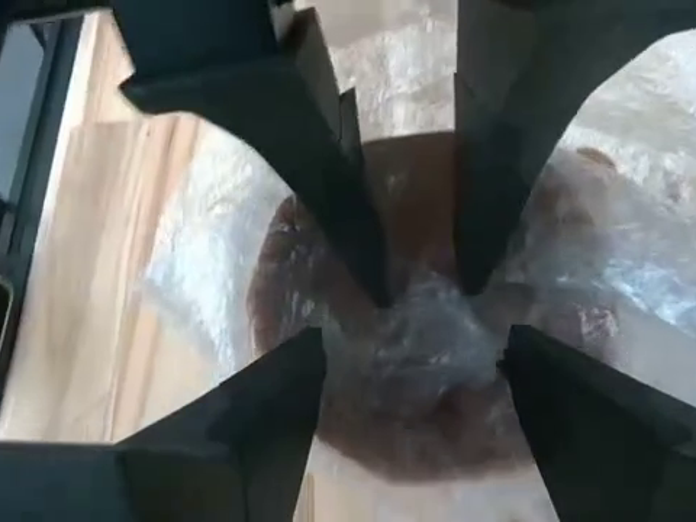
As seen in the photo, which lies farther from the camera: pixel 677,45 or pixel 534,337? pixel 677,45
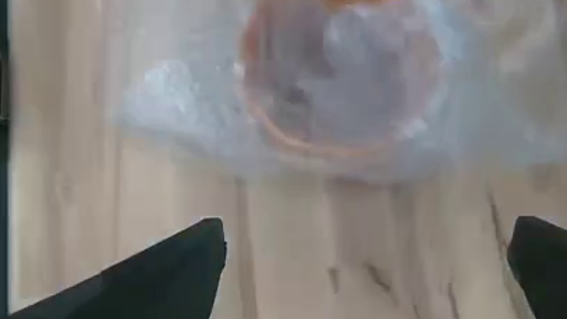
As seen in the photo, which lies farther from the camera: pixel 354,270 or pixel 527,270? pixel 354,270
